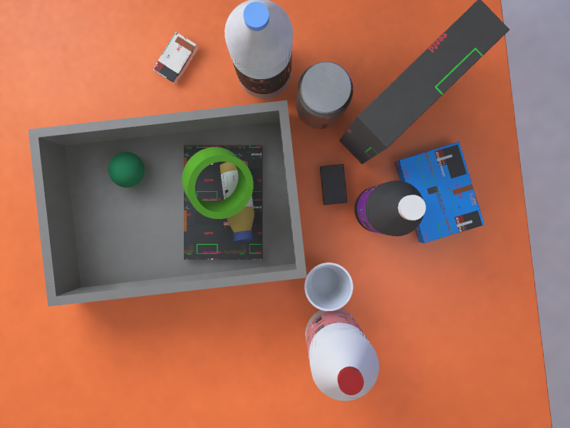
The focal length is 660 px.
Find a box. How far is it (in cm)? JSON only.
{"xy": [175, 58], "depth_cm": 105.6}
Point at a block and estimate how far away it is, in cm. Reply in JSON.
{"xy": [333, 184], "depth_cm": 106.1}
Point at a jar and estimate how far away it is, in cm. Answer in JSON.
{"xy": [323, 94], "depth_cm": 93.1}
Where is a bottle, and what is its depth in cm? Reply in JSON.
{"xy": [340, 355], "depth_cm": 81.2}
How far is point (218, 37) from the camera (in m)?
1.082
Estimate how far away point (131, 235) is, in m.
1.079
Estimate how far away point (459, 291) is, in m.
1.082
